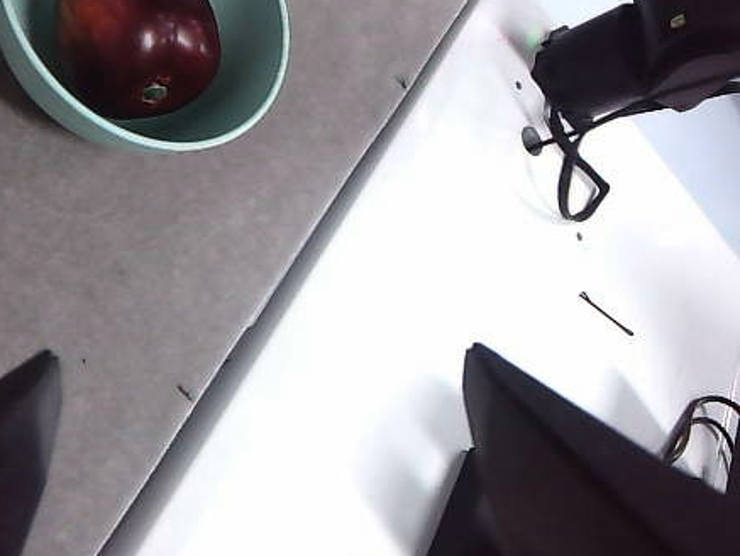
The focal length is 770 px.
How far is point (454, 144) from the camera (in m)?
0.452
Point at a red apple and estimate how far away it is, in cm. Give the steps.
Position in the image: (138, 29)
Edges: (58, 33), (217, 33)
Size in the image = 217 - 58 = 159 px
Real size ~ 6.0 cm
Distance = focal length * real size / size in the image = 770 * 6.0 / 159 = 29.1 cm
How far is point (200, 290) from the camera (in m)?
0.331
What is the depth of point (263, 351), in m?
0.343
